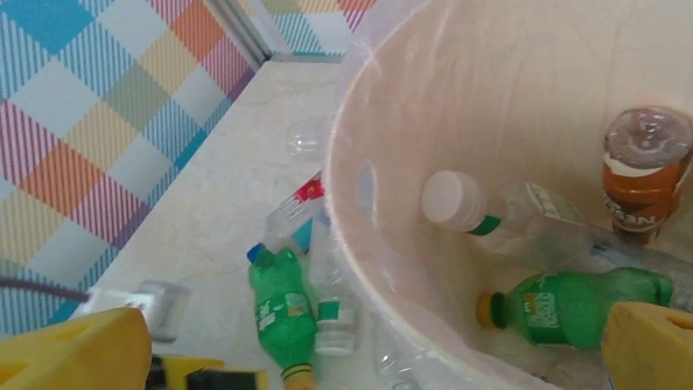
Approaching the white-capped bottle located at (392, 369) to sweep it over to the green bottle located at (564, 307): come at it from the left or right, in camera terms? Left.
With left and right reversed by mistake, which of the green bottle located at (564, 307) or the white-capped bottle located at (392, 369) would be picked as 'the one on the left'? The green bottle.
